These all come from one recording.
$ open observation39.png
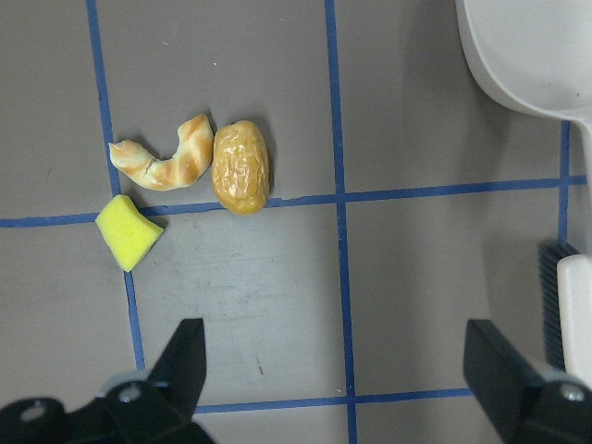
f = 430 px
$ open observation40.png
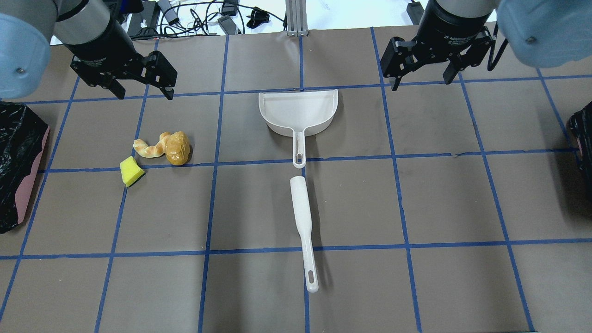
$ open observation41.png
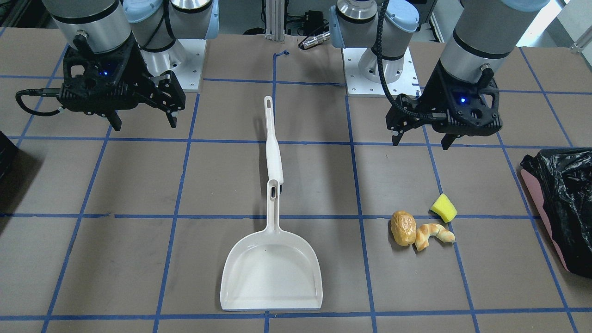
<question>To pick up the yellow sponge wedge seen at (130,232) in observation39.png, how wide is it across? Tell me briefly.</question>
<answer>In reality, the yellow sponge wedge seen at (130,232) in observation39.png is 61mm wide.</answer>
